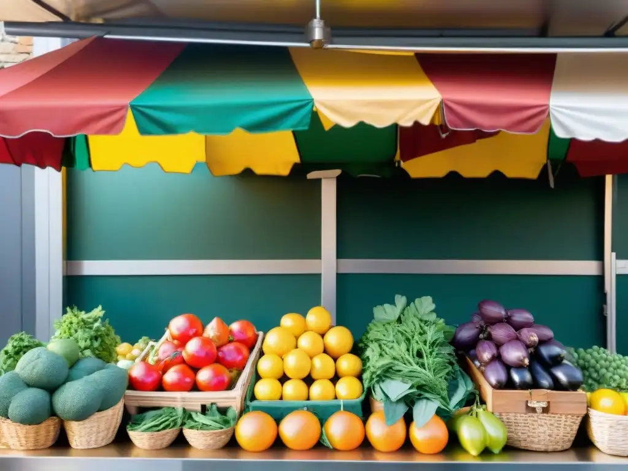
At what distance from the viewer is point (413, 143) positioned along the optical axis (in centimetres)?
371

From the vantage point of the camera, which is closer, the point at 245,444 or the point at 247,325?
the point at 245,444

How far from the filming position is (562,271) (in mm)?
5137

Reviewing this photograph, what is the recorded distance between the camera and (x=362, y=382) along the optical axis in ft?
8.82

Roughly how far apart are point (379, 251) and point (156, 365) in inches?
116

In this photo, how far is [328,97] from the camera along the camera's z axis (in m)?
2.30

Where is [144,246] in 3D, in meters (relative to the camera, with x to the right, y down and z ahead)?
(-1.82, 0.12, 5.08)

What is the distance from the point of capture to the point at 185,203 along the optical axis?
5.11 meters

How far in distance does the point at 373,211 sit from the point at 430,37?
8.45 ft

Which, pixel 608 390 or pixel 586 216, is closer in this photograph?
pixel 608 390

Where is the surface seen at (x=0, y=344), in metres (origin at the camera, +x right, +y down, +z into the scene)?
(-3.35, 1.17, 5.06)

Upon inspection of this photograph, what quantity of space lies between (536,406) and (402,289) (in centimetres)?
281

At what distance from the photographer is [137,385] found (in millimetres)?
2578

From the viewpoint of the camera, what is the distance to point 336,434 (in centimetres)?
237

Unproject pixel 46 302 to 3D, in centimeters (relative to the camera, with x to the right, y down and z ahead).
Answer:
(-277, 69, 490)

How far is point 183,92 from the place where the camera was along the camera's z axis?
7.86 feet

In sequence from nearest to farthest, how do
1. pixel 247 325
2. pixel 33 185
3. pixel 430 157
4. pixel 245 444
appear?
pixel 245 444 < pixel 247 325 < pixel 430 157 < pixel 33 185

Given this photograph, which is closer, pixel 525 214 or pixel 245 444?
pixel 245 444

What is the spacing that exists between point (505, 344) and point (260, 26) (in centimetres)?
252

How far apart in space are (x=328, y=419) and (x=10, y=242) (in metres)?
4.16

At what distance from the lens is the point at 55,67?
107 inches

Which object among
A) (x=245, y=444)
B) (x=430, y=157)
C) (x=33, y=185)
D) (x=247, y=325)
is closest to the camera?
(x=245, y=444)

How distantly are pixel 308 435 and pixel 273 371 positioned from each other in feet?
1.43
